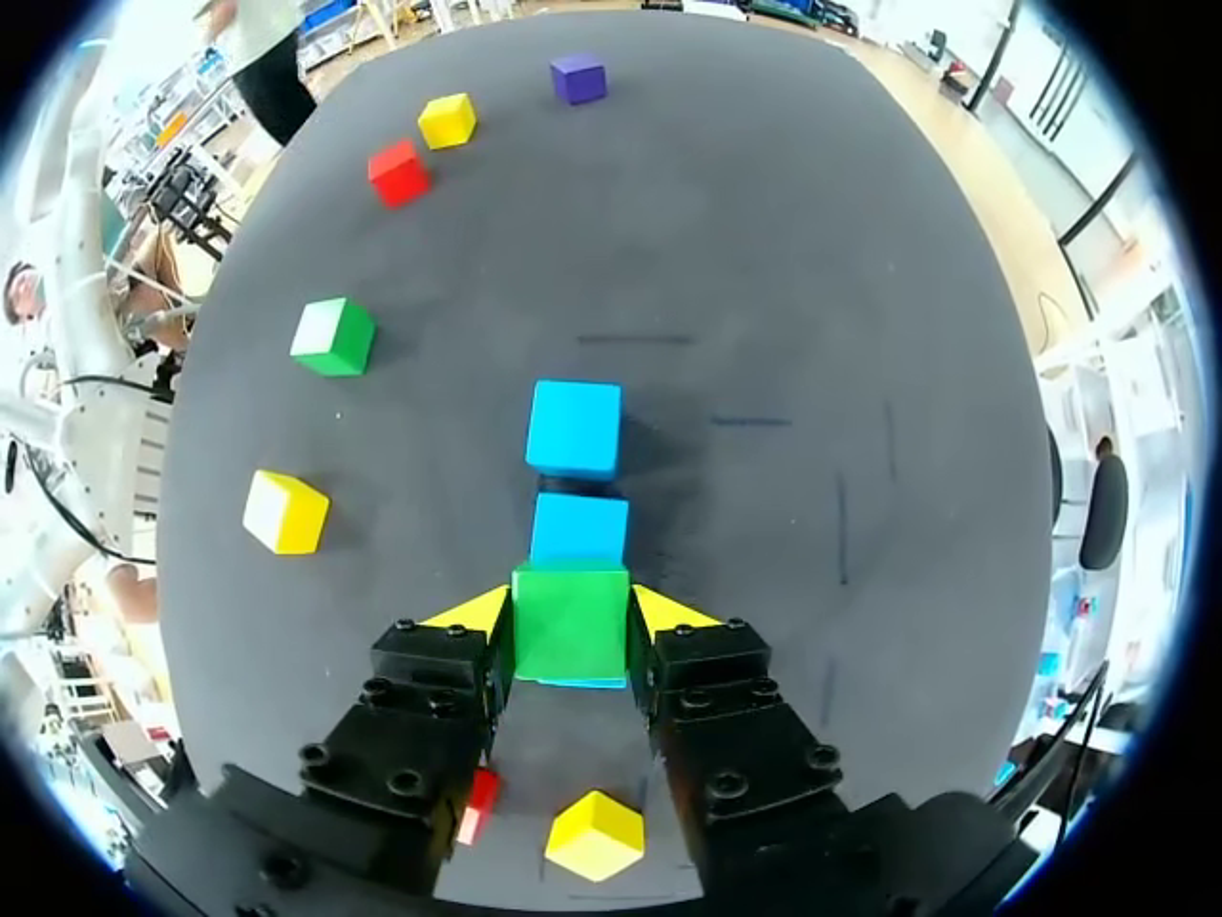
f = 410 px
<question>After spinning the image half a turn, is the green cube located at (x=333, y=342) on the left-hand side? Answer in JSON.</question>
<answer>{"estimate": "no"}</answer>
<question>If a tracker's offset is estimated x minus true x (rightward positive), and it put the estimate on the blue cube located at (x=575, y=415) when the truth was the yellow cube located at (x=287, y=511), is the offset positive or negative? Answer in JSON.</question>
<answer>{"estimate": "positive"}</answer>
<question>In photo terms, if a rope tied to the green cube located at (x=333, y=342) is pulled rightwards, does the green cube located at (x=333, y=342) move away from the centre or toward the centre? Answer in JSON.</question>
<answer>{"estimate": "toward the centre"}</answer>
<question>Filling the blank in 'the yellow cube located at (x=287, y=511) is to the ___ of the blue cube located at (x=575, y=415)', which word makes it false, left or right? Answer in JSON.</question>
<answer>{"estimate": "right"}</answer>
